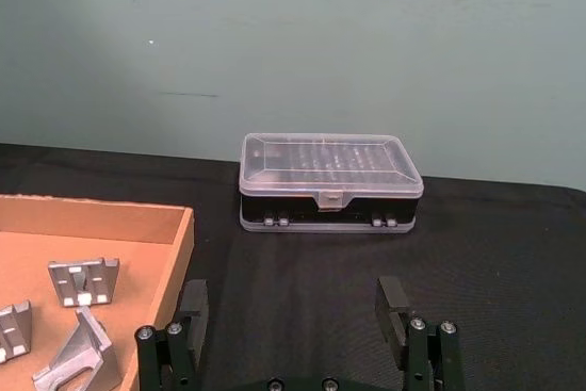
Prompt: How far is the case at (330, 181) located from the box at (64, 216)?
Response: 22.4 centimetres

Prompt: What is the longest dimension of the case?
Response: 15.6 centimetres

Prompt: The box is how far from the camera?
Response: 34.6 centimetres

